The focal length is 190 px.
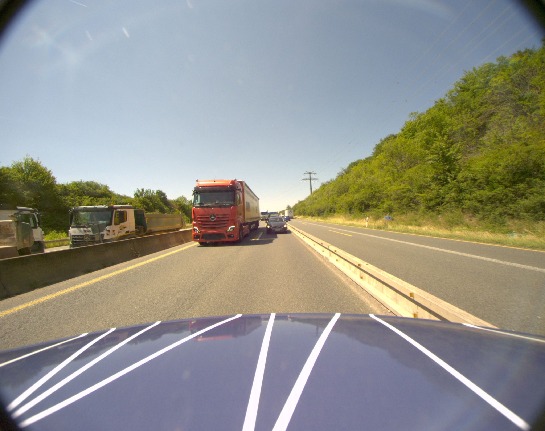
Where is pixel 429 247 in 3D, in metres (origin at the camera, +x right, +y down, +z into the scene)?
(6.88, 1.30, 8.47)

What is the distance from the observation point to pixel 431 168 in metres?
16.0

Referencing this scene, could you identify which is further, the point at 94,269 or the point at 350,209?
the point at 350,209

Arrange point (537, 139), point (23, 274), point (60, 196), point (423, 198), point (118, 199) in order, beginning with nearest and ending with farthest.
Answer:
1. point (23, 274)
2. point (537, 139)
3. point (423, 198)
4. point (60, 196)
5. point (118, 199)

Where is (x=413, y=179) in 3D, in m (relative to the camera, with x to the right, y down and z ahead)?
(13.65, -3.70, 18.66)

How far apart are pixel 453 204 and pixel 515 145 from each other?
15.5 feet

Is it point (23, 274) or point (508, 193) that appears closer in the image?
point (23, 274)

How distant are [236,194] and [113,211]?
683cm

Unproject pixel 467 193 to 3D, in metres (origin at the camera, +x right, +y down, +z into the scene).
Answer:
(12.98, -1.64, 12.81)

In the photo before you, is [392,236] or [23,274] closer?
[23,274]

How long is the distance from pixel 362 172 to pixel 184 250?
1471 inches

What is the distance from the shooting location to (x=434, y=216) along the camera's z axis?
15.2m

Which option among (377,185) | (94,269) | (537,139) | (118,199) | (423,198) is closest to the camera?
(94,269)

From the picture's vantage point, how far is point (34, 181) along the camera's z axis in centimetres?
2570

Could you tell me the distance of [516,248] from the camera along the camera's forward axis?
7.51 meters

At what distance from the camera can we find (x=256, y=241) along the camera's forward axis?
12741 mm

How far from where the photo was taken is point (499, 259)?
20.0ft

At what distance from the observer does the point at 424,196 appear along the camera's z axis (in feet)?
51.1

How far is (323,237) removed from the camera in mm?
12997

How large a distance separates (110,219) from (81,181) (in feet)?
138

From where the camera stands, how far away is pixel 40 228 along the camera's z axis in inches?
404

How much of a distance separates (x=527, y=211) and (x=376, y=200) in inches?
562

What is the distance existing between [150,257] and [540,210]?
1850 cm
